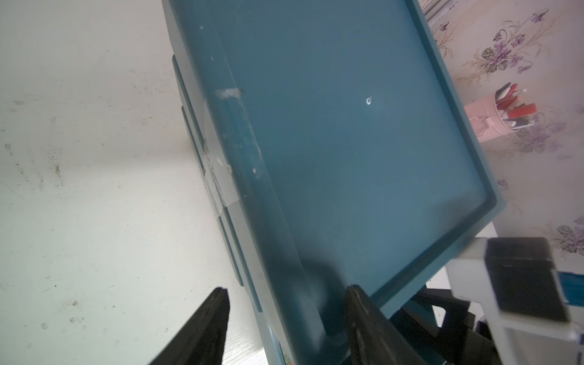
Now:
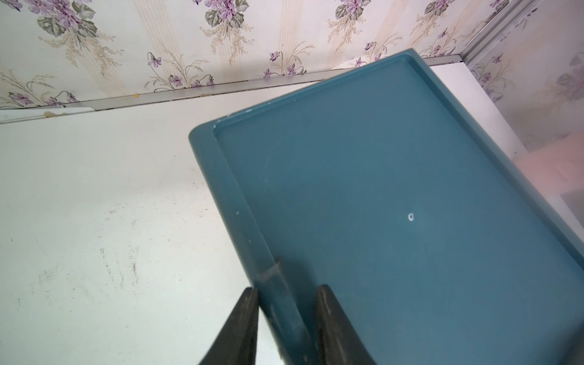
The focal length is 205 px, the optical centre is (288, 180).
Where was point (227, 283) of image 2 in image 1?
[176, 194]
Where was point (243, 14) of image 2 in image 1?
out of view
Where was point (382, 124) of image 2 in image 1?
out of view
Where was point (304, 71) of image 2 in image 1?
out of view
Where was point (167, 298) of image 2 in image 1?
[104, 204]
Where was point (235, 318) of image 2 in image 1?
on the gripper
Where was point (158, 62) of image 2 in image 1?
out of view
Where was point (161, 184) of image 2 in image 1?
[89, 81]
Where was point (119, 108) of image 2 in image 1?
out of view
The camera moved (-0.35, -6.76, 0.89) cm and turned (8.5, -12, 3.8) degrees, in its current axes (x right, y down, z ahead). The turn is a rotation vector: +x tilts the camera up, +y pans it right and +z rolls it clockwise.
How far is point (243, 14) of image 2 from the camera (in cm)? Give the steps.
In image 1: out of view, so can't triangulate
Depth by eye ≈ 32.7 cm
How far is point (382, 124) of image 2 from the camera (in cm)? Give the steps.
In image 1: out of view, so can't triangulate
Depth by eye ≈ 14.3 cm
